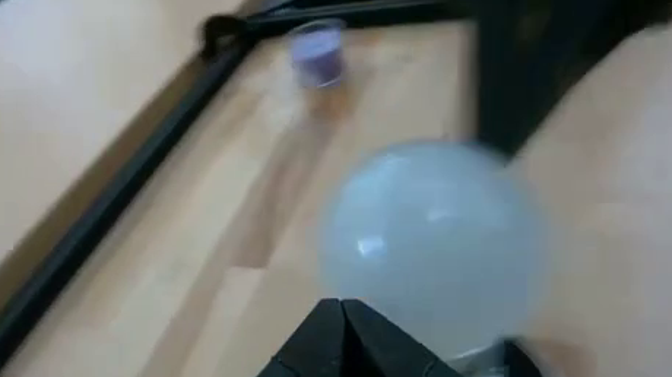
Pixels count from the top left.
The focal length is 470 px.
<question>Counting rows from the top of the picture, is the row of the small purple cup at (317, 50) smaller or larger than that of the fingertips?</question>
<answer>Smaller</answer>
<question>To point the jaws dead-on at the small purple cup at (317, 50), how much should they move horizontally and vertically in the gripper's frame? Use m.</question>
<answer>Right by 0.007 m, then up by 0.068 m</answer>
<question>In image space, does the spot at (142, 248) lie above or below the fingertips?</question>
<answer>Above</answer>
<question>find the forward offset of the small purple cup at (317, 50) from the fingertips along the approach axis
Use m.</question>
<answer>About 0.367 m</answer>
